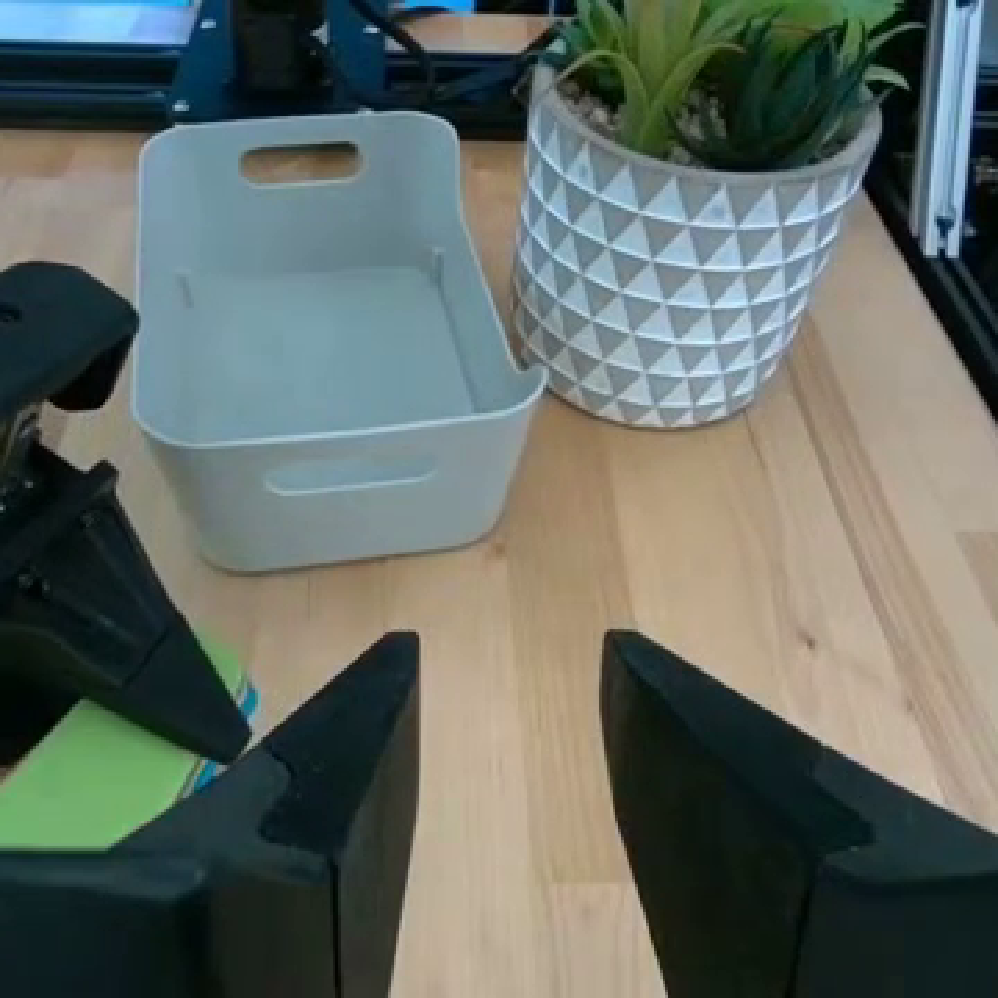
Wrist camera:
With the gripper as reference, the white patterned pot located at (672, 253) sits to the right.
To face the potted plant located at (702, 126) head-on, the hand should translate 3in right and 3in up.
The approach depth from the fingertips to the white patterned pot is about 10in.
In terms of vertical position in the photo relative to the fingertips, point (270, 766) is further down.
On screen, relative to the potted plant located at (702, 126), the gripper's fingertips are lower.
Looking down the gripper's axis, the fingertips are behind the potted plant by 10in.
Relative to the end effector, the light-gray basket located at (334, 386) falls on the left.
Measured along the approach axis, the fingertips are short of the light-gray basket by 12in.
